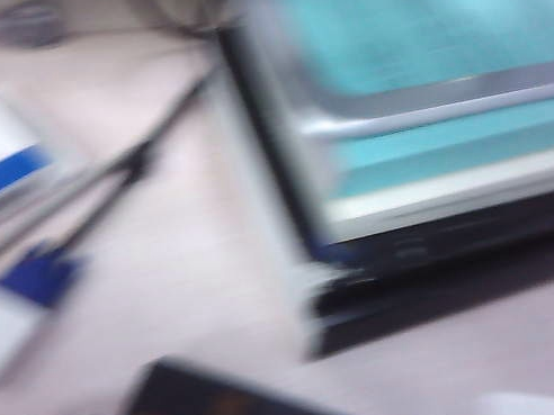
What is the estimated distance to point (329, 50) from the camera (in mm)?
272

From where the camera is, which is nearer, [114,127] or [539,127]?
[539,127]

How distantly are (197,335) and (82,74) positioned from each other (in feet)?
0.765

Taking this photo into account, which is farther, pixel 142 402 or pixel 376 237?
pixel 376 237

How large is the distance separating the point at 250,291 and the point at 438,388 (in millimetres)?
114

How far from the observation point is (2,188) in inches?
11.70

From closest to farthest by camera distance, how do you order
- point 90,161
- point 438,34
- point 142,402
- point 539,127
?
point 142,402 < point 539,127 < point 438,34 < point 90,161

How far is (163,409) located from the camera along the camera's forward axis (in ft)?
0.718

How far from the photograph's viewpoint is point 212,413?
219 millimetres

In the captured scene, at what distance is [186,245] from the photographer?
0.309 metres

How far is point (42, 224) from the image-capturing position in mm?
310

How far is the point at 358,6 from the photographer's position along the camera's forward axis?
0.298 meters

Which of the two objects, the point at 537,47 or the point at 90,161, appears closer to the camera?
the point at 537,47

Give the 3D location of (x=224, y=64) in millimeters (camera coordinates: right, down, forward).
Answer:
(-34, -93, 337)

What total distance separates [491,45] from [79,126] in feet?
0.883

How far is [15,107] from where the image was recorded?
1.196 feet

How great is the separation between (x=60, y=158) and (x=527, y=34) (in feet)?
0.937

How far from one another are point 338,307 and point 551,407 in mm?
113

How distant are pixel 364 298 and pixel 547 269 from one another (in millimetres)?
116

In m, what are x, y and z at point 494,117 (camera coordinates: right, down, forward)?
(0.106, -0.044, 0.250)

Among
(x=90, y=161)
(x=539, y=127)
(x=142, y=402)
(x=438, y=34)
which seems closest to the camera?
(x=142, y=402)

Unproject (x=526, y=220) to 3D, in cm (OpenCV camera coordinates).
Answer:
(13.6, 0.7, 27.9)

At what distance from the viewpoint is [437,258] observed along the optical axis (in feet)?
0.856
